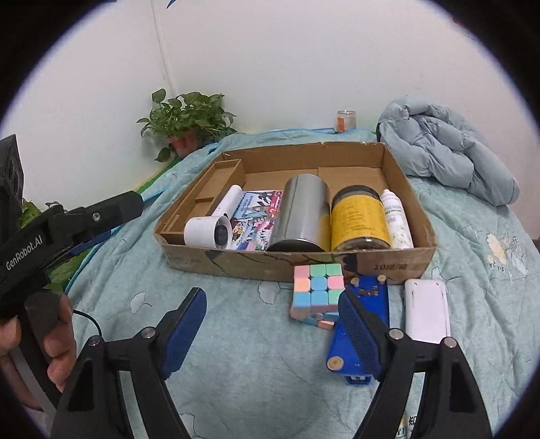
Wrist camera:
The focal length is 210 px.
### I want to know how far the steel cylinder seen at [300, 213] is from the candle jar seen at [346, 122].
About 785 mm.

### What distance separates the white hair dryer seen at [209, 233] from the pastel puzzle cube seen at [317, 294]?
About 177 mm.

### How far does the shallow cardboard box seen at [358, 267] sit from the blue stapler seen at [378, 307]?
About 61 mm.

### I want to know how far the white remote seen at [427, 311] is from the potted plant seen at [189, 125].
About 1020 mm.

### What is the depth value of the picture book seen at [257, 220]?
About 390 mm.

### how far apart the teal quilt seen at [236, 355] and the yellow-labelled jar seen at [359, 220]
About 247 mm.

### whether the teal quilt seen at [236, 355] is farther from the viewer than point [231, 288]
No.

